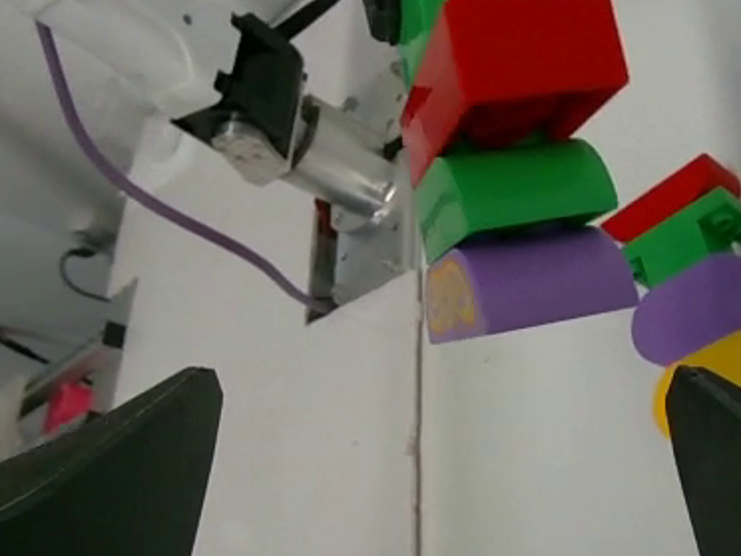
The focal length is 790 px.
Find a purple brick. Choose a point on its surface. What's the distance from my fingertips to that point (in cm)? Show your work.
Where the fingertips would meet: pixel (441, 389), depth ~ 14.9 cm
Purple brick: pixel (554, 276), depth ~ 15.0 cm
Forward = object depth - fingertip depth = 15.0 - 14.9 = 0.1 cm
Right of the fingertips ~ 2.1 cm
Down from the fingertips ~ -2.1 cm
Total distance = sqrt(forward**2 + right**2 + down**2) = sqrt(0.1**2 + 2.1**2 + (-2.1)**2) = 3.0 cm
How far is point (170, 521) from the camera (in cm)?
12.3
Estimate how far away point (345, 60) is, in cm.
70.9
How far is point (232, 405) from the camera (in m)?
0.664
